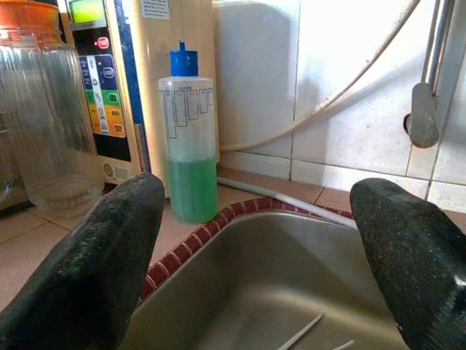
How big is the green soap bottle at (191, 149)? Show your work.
True span ≈ 21.0 cm
Edges: (181, 41), (198, 223)
Apparent span = √((198 - 181)² + (223 - 41)²) = 183 px
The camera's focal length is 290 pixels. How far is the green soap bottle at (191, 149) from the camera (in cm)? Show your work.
Distance from the camera = focal length · true span / apparent span = 290 · 21.0 / 183 = 33.3 cm
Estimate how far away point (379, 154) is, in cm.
40.4
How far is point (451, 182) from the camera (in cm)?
37.4
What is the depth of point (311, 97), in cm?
42.5
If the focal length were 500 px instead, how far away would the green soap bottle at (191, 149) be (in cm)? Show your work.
Distance from the camera = focal length · true span / apparent span = 500 · 21.0 / 183 = 57.4 cm
